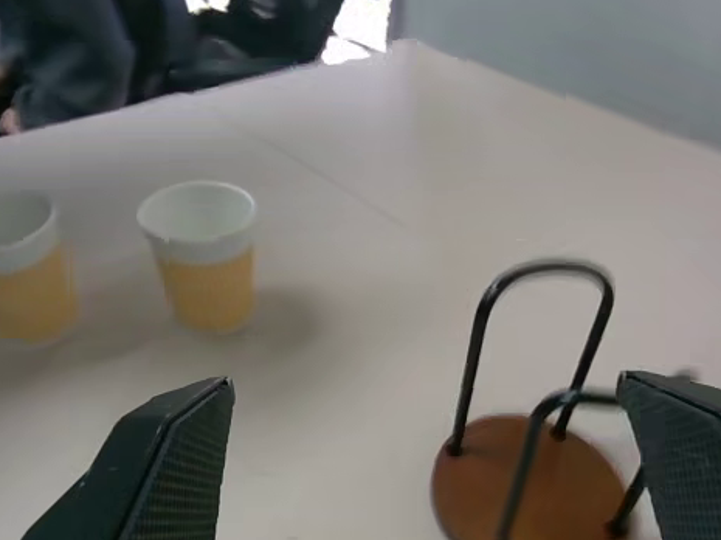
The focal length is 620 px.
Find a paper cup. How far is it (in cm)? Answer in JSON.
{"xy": [193, 267], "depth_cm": 37.6}
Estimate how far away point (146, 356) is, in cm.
39.1
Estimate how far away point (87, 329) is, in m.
0.407
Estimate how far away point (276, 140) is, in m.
0.645
